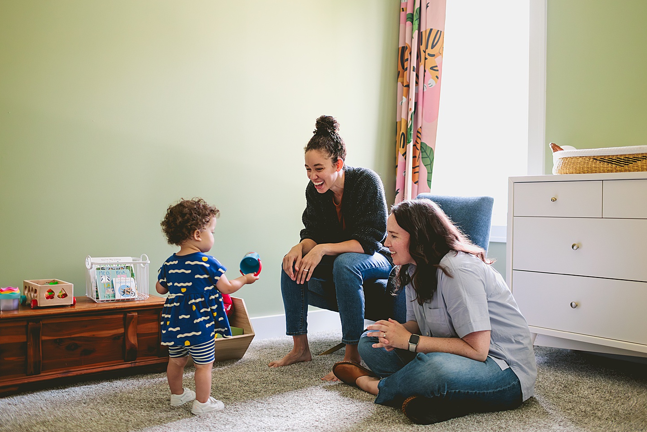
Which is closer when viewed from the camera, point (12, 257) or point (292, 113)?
point (12, 257)

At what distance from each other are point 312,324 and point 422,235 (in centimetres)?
139

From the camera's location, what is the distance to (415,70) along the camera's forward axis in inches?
114

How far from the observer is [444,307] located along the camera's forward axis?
1.43 metres

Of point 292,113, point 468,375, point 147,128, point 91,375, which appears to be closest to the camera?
point 468,375

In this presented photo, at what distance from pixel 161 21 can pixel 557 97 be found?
1.91 m

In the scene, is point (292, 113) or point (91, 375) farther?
point (292, 113)

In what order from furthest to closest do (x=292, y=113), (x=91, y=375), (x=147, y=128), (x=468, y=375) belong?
1. (x=292, y=113)
2. (x=147, y=128)
3. (x=91, y=375)
4. (x=468, y=375)

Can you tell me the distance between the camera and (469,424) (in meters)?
1.37

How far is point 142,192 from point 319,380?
1.11 m

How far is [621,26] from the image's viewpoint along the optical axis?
223cm

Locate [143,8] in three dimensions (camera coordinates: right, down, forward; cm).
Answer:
(-78, -90, 214)

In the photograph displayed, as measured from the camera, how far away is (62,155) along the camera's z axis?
1.95 metres

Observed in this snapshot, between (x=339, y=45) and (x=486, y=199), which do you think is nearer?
(x=486, y=199)

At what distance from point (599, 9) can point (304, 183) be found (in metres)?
1.64

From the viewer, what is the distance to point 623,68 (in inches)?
87.2

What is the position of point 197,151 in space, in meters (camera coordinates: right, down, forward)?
(-0.59, -0.30, 2.30)

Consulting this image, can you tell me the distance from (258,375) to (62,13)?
1600mm

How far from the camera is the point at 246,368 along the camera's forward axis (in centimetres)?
192

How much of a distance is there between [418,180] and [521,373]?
157 centimetres

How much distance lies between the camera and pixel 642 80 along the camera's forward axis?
7.08 ft

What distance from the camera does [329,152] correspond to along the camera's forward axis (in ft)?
6.34

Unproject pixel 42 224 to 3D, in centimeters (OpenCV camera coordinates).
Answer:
(-109, 3, 191)
